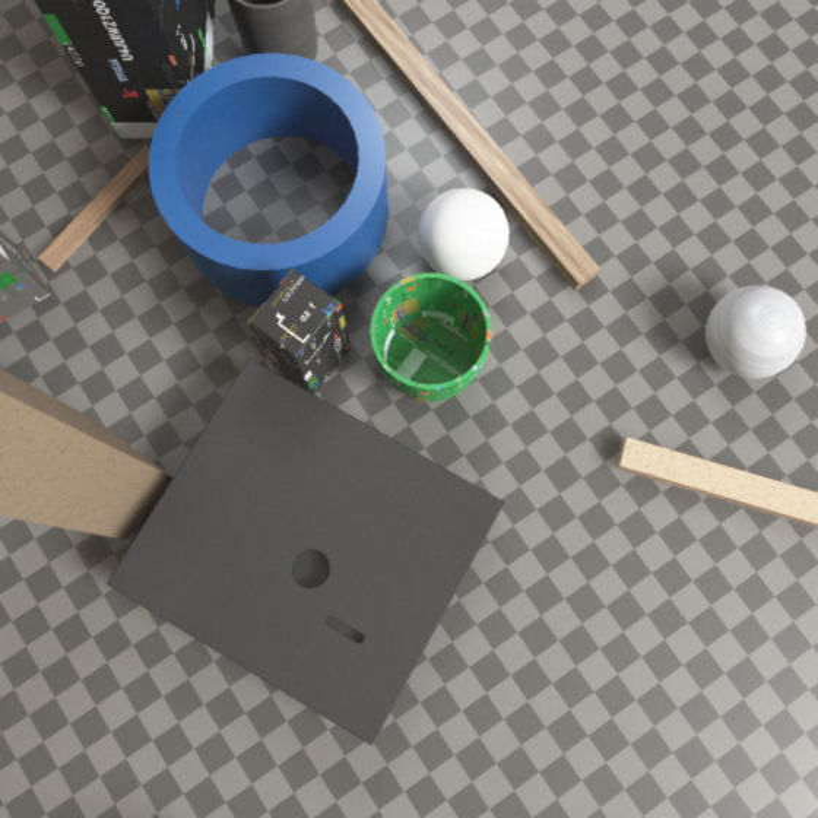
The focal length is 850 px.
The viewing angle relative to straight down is 12 degrees.
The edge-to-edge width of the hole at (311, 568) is 15 mm.
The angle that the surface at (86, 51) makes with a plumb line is 0 degrees.
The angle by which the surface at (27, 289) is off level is 90 degrees.
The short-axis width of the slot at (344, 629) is 4 mm.
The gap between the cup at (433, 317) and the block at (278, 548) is 20 mm.
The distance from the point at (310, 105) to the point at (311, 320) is 115 mm.
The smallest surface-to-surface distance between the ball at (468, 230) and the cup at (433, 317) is 9 mm.
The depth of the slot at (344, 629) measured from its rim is 4 mm.
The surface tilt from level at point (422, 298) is 84 degrees.
